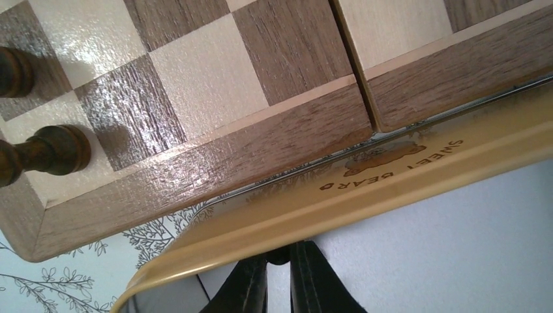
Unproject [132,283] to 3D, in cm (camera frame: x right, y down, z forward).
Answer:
(-3.8, 3.3, 7.3)

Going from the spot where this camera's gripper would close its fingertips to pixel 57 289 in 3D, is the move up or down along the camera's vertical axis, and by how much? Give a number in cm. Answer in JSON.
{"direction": "down", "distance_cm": 3.2}

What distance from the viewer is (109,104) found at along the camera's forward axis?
0.308 ft

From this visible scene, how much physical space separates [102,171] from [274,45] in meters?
0.074

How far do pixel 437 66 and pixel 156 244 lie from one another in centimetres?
13.4

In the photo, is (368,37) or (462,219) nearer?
(368,37)

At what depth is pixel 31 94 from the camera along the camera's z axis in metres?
0.096

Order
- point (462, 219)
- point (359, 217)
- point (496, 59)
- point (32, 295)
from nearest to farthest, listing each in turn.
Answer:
point (359, 217) → point (496, 59) → point (462, 219) → point (32, 295)

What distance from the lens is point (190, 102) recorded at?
0.091 metres

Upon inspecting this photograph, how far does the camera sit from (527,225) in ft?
0.367

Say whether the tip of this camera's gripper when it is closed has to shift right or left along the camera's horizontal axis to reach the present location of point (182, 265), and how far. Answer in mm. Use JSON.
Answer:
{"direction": "left", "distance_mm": 26}

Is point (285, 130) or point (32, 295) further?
point (32, 295)

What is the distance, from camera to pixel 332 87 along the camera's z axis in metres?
0.087

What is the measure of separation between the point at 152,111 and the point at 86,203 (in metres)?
0.044

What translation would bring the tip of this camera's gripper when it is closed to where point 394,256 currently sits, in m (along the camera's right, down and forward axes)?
(0.048, 0.008, 0.024)

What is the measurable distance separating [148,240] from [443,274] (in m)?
0.133

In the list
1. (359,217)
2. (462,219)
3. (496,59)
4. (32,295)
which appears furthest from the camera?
(32,295)

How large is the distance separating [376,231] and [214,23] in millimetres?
100

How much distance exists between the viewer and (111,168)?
0.098m

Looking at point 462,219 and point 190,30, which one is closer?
point 190,30

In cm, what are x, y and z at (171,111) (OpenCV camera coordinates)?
(-3.5, -1.6, 9.2)

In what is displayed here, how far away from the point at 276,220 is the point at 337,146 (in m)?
0.032

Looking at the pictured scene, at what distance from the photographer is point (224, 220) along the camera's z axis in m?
0.094

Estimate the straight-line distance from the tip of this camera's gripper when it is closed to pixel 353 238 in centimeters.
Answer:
3.9

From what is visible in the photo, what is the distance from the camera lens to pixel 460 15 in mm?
80

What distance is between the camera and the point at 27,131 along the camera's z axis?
9.8cm

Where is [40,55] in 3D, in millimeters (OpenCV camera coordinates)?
(-80, -35, 93)
